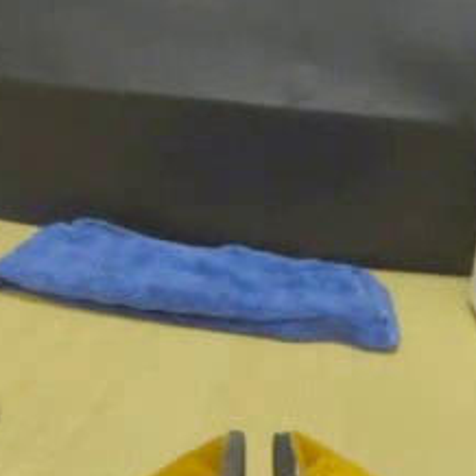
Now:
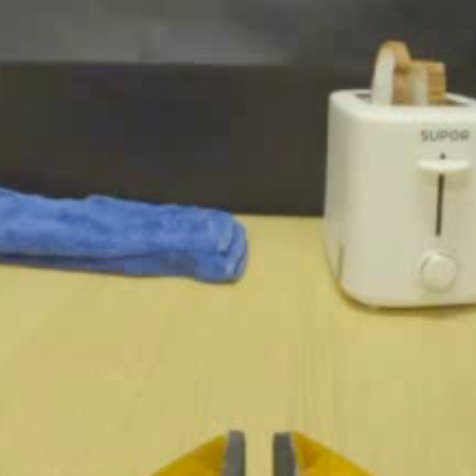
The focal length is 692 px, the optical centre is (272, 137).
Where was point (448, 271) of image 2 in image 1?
out of view
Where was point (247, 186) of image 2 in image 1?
[386, 241]
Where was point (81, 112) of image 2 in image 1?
[214, 152]
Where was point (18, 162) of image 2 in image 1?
[136, 199]
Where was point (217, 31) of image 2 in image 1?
[370, 78]
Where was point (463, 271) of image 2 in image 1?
out of view
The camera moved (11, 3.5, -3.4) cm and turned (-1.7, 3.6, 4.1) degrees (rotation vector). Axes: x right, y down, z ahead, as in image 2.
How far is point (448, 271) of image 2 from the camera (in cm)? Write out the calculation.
Same point in image 1: out of view, so can't triangulate
Estimated depth ≈ 49.0 cm
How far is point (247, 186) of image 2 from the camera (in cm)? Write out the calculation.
Same point in image 1: (386, 241)
Lens distortion: too large to triangulate
Estimated depth ≈ 77.3 cm
